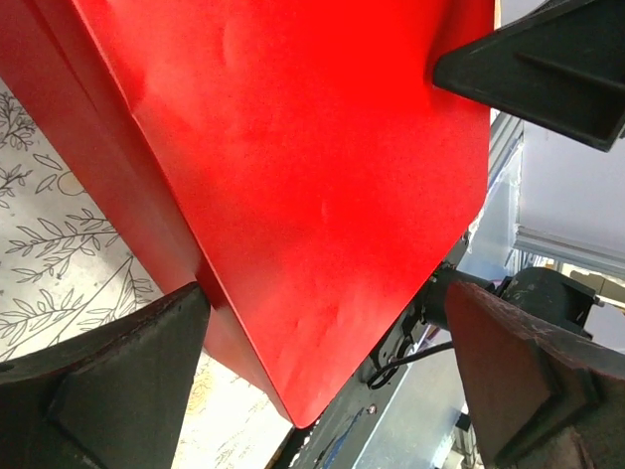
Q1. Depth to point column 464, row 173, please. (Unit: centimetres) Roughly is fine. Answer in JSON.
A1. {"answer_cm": 25}

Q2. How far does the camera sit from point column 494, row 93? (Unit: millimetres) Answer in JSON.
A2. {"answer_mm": 182}

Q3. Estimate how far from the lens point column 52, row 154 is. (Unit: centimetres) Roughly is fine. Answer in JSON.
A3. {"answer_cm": 15}

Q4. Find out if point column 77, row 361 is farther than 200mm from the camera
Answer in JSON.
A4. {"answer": false}

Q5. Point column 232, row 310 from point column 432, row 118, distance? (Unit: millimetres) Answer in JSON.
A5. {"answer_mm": 132}

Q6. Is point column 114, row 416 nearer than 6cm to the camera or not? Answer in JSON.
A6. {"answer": false}

